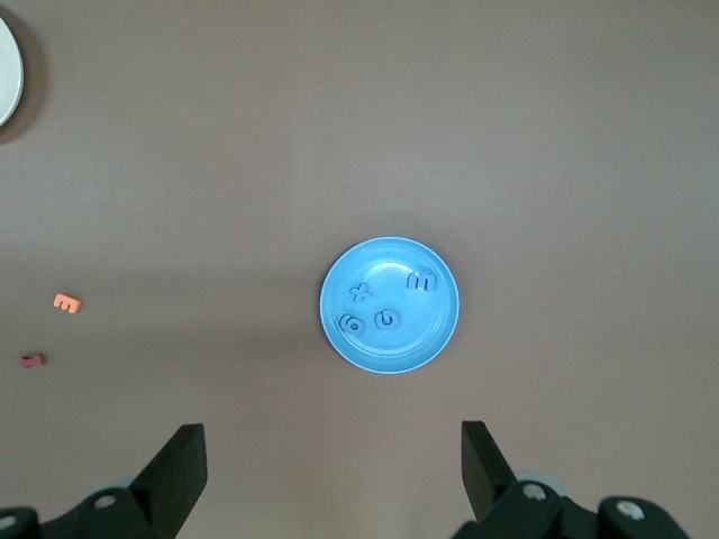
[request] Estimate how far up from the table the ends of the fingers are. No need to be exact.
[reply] Approx. 47 cm
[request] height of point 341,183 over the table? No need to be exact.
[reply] Approx. 0 cm
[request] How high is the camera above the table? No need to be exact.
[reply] Approx. 63 cm
